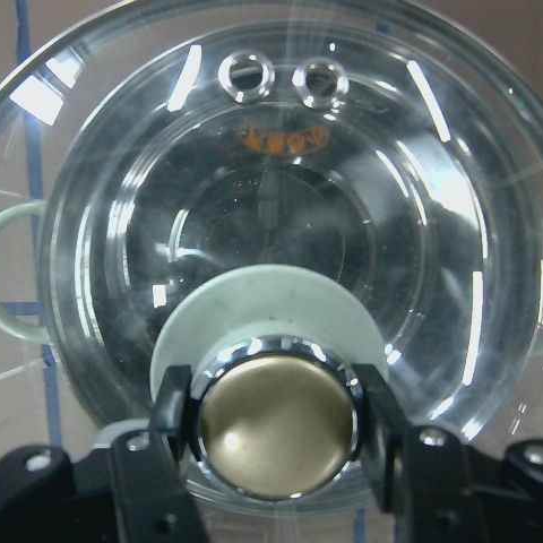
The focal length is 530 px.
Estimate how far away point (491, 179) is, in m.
0.203
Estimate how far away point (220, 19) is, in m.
0.202
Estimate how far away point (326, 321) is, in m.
0.152
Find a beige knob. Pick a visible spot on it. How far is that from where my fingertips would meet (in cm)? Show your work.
Where the fingertips would meet: at (271, 398), depth: about 15.9 cm
Beige knob: at (277, 412), depth: about 13.0 cm
Forward = object depth - fingertip depth = 13.0 - 15.9 = -2.9 cm
Right of the fingertips: about -0.1 cm
Down from the fingertips: about -0.4 cm
Straight-line distance = sqrt(forward^2 + right^2 + down^2) = sqrt((-2.9)^2 + (-0.1)^2 + (-0.4)^2) = 2.9 cm
